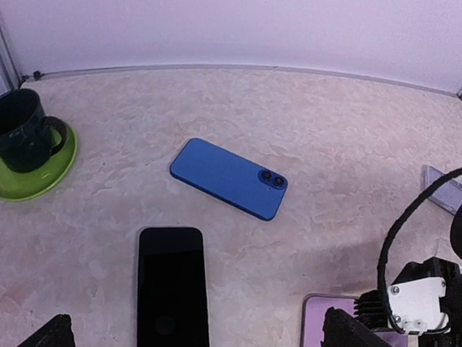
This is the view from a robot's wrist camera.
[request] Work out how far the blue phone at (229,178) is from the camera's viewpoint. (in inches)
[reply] 15
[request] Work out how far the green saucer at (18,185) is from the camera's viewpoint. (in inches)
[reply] 14
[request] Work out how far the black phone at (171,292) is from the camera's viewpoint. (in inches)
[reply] 12
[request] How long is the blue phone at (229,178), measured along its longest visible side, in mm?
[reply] 147
